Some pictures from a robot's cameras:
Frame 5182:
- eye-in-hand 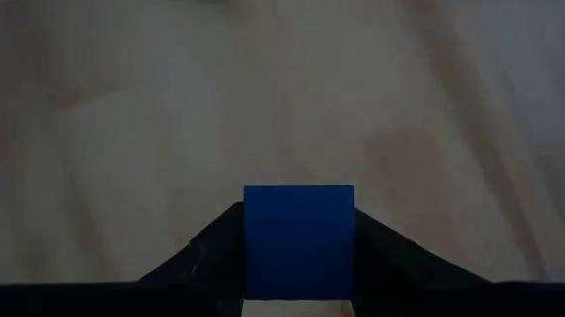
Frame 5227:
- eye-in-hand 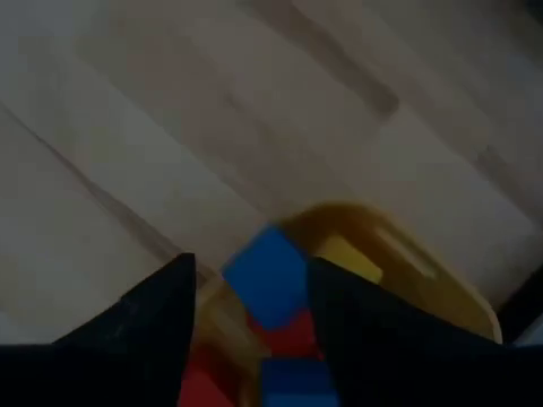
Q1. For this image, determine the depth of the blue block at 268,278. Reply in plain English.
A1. The depth is 5.8 in.

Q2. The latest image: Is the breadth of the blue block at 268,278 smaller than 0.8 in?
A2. No.

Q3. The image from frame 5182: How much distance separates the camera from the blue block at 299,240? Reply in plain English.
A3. Roughly 3.4 in.

